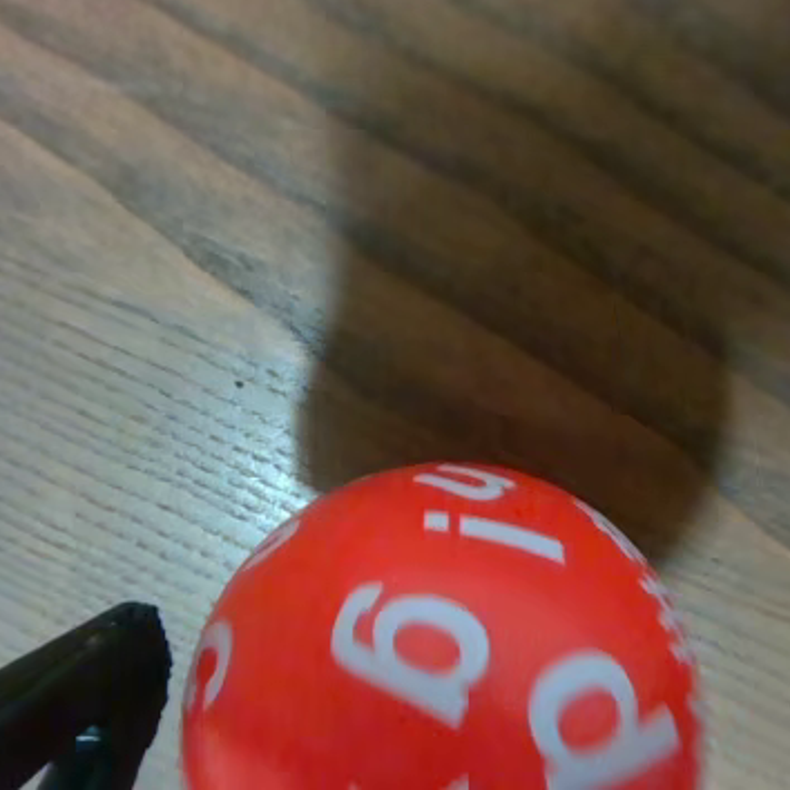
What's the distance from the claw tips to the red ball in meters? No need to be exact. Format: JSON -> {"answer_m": 0.03}
